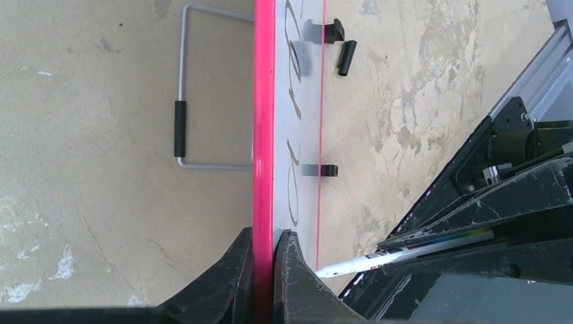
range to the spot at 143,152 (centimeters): 33.4
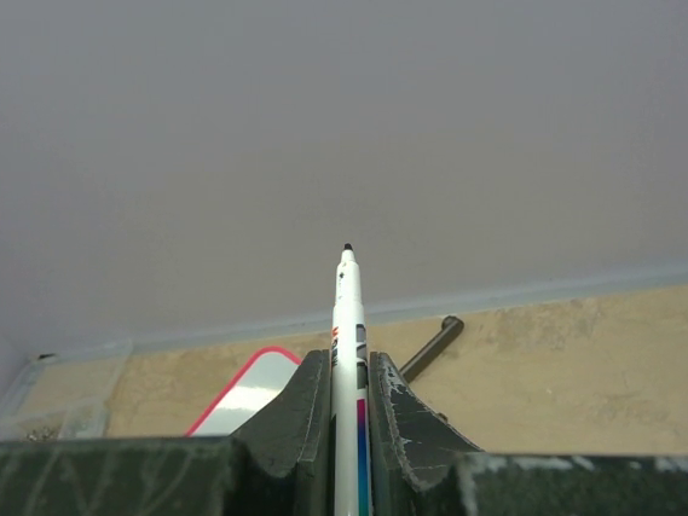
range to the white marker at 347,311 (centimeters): 15.6
